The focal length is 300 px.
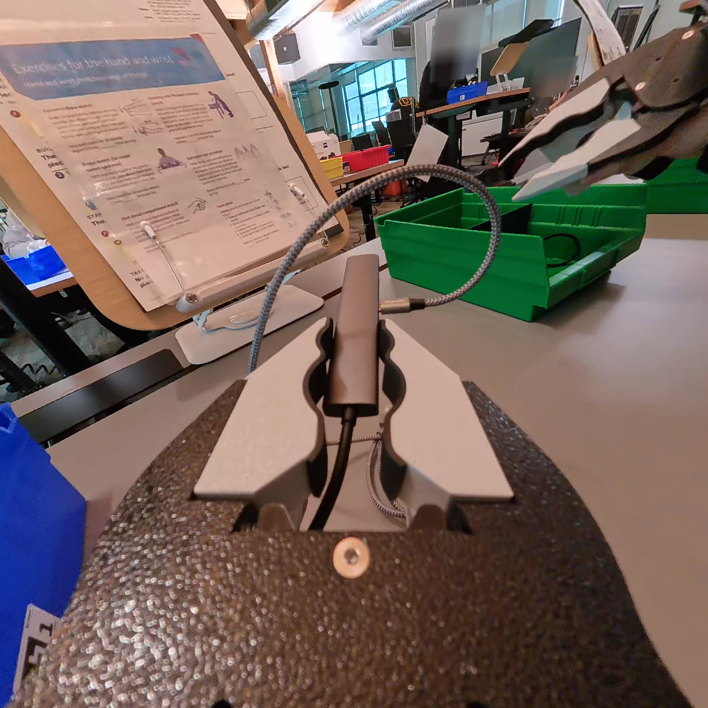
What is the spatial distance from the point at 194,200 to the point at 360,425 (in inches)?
12.59

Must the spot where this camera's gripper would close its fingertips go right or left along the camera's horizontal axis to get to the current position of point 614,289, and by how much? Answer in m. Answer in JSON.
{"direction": "right", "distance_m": 0.328}

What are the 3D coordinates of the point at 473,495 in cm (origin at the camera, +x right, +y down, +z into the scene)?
(2.6, 3.0, 6.4)

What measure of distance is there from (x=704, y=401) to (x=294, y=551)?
0.328m

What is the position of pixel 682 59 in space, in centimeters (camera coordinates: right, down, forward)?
(26.5, -23.8, 24.0)

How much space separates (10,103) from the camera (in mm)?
274

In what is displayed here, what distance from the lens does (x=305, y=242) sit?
0.134 meters

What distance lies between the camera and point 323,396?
117 millimetres

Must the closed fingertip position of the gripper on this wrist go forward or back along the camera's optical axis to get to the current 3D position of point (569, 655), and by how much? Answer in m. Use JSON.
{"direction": "back", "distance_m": 0.112}

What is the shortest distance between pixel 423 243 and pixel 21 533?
462 mm

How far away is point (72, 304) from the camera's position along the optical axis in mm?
1321

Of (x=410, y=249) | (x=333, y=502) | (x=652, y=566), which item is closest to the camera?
(x=333, y=502)

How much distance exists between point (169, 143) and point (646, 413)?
1.745 ft

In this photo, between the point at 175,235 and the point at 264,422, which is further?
the point at 175,235

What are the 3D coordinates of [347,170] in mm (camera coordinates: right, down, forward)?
(-46, -1308, 2113)

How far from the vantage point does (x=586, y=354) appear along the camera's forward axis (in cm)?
29.0

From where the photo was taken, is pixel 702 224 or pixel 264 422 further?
pixel 702 224

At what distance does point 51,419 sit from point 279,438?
0.470 m

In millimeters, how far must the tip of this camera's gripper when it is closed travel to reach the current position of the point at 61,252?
318

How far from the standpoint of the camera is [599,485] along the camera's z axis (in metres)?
0.192

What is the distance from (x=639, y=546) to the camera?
16.3 cm

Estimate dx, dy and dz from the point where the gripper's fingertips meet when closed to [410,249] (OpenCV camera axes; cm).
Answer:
(8.6, -14.4, 29.7)

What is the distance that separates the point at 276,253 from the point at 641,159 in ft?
1.266

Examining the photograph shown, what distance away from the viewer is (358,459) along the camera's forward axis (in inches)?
9.54

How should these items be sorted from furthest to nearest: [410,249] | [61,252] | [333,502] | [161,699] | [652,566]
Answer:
1. [410,249]
2. [61,252]
3. [652,566]
4. [333,502]
5. [161,699]

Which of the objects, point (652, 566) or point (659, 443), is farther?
point (659, 443)

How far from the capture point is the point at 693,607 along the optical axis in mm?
141
